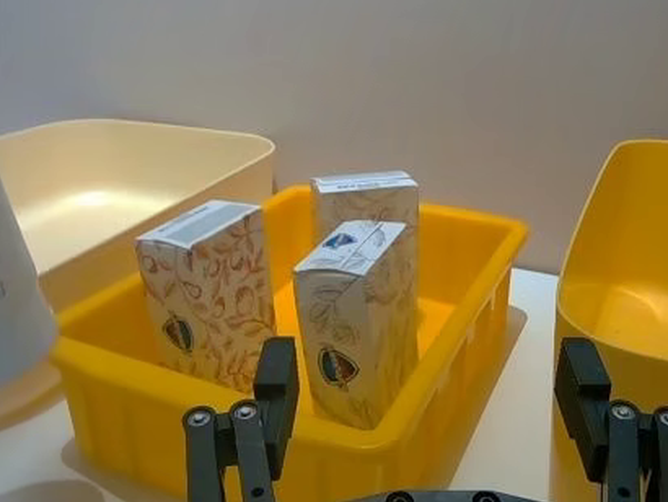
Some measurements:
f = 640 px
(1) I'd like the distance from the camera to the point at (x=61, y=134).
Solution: I'd estimate 25.2 inches.
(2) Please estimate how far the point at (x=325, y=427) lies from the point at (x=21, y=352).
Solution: I get 4.5 inches.
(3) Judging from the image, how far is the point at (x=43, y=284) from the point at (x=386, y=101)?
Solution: Estimated: 11.6 inches.
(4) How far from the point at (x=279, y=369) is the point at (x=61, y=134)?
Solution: Just about 22.1 inches.
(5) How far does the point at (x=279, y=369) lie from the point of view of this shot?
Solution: About 6.3 inches.
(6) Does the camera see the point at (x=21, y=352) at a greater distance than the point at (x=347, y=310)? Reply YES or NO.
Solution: NO
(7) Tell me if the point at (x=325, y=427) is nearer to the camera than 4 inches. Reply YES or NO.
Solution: NO
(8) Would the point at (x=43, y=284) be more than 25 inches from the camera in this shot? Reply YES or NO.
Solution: NO
